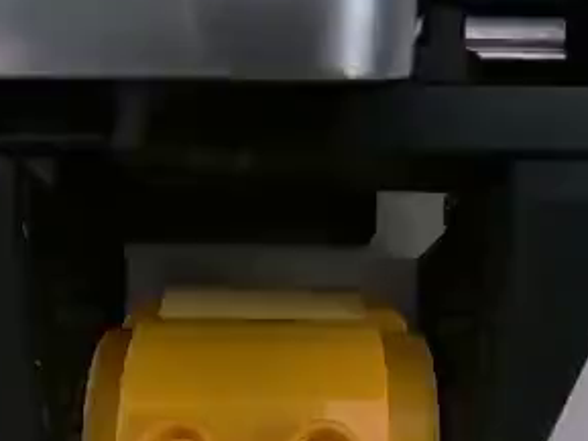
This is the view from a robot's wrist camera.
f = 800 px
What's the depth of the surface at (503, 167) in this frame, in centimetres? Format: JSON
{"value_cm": 10.1}
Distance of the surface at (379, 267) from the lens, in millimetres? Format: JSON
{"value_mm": 167}
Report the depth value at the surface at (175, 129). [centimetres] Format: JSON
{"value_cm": 9.9}
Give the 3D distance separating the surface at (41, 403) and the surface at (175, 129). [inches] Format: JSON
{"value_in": 1.6}
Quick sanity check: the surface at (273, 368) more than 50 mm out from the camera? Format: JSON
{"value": true}
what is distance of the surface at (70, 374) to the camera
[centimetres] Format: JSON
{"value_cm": 11.6}
